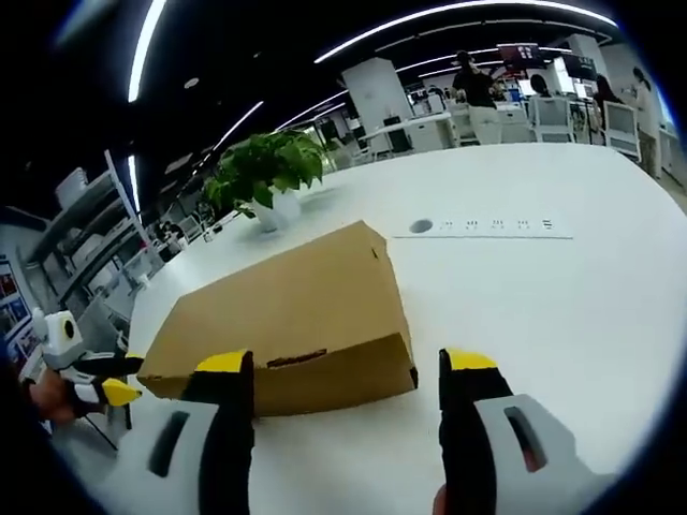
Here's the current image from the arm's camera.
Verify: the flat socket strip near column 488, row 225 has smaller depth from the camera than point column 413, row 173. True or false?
True.

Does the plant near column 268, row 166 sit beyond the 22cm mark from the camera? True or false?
True.

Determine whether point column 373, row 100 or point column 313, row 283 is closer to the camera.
The nearer one is point column 313, row 283.

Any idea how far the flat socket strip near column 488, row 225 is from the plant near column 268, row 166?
Around 51.7cm.

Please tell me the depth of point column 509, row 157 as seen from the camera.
Roughly 47.6cm from the viewpoint.

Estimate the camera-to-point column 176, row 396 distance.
Close to 14.7cm.

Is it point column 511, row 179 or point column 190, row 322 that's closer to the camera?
Point column 190, row 322 is closer to the camera.

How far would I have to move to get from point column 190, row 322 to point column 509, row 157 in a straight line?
Around 78.0cm.

